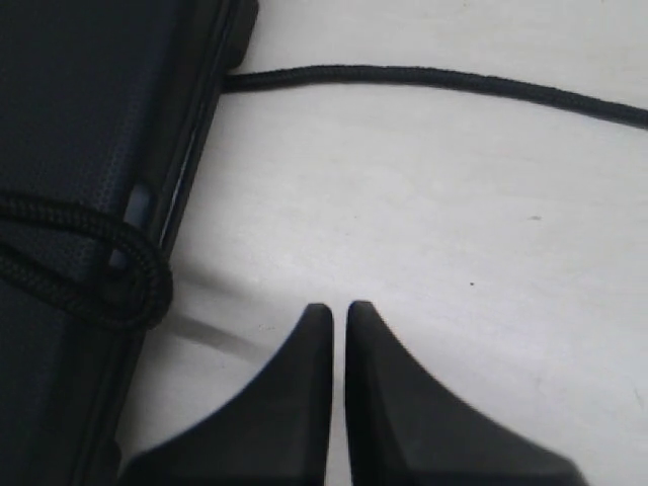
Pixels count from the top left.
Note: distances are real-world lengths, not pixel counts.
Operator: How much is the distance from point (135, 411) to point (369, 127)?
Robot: 5.5in.
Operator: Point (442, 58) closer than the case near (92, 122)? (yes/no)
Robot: No.
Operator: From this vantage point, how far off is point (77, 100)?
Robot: 5.7in.
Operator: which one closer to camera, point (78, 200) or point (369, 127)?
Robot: Point (78, 200).
